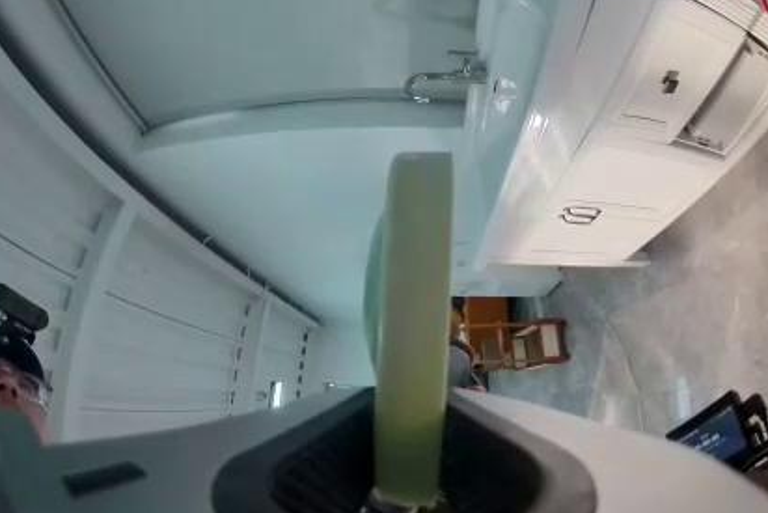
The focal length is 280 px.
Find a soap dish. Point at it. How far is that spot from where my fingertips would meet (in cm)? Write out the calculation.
Where the fingertips would meet: at (384, 376), depth ≈ 10.7 cm
Soap dish: at (411, 318), depth ≈ 9.4 cm
Ahead = object depth − fingertip depth = 9.4 − 10.7 = -1.3 cm
Right of the fingertips ≈ 1.0 cm
Down from the fingertips ≈ -2.8 cm
Total distance = √(ahead² + right² + down²) = √((-1.3)² + 1.0² + (-2.8)²) = 3.2 cm
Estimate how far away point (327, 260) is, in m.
2.335
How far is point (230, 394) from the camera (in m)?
2.479
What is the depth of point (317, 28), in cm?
85.0
